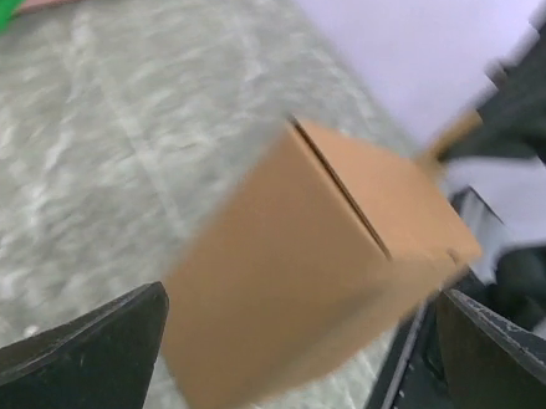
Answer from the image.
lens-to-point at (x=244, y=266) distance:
18.1 cm
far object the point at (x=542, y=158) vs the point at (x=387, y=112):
The point at (x=387, y=112)
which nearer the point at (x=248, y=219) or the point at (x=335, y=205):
The point at (x=335, y=205)
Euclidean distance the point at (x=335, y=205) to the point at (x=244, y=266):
4.5 cm
